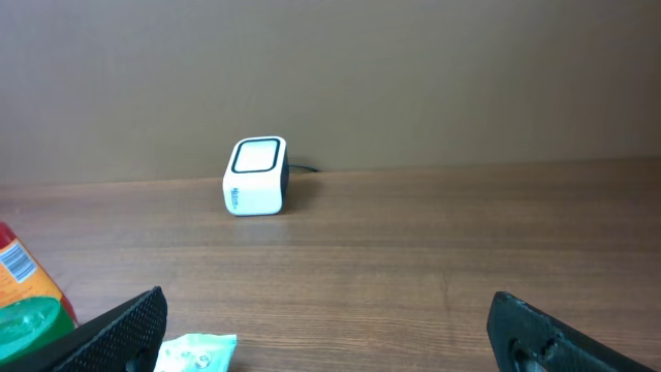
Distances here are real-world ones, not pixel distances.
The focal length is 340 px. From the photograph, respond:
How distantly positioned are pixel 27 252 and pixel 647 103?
2.719 ft

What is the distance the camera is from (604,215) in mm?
433

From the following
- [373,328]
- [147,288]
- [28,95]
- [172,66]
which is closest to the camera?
[373,328]

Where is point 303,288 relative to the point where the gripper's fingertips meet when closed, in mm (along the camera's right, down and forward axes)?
(-26, 79, 273)

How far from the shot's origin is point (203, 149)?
2.141 feet

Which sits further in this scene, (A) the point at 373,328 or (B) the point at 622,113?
(B) the point at 622,113

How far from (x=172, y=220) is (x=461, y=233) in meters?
0.431

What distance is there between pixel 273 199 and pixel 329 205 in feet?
0.293

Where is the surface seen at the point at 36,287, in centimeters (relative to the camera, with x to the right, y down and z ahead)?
(-25.2, 8.9, 28.8)

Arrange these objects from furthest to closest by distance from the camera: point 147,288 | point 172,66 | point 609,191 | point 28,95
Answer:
point 28,95, point 172,66, point 609,191, point 147,288

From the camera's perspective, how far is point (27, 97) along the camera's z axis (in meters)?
0.643

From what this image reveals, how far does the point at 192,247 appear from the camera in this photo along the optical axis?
459 mm

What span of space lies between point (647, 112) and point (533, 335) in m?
0.674

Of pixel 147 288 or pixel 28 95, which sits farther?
pixel 28 95

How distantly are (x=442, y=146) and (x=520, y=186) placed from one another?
0.466 ft

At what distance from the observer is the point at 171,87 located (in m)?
0.604

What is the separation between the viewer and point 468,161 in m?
0.606

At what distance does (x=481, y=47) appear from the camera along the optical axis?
520 millimetres

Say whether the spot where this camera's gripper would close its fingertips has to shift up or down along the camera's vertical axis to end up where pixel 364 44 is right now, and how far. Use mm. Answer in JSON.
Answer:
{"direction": "up", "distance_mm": 260}

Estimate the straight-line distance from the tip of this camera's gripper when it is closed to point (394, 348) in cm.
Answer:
23.0

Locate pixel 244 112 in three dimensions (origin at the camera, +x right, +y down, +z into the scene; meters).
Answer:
(-0.151, -0.133, 0.611)

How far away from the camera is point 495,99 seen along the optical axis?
0.553 meters

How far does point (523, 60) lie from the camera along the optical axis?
0.522m

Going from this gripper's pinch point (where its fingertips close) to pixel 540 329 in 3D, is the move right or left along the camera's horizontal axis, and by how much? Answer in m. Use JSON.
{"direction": "right", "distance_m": 0.047}

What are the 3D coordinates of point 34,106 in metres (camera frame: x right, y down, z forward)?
(-0.574, -0.153, 0.650)

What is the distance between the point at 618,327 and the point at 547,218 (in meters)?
0.175

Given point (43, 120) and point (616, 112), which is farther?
point (43, 120)
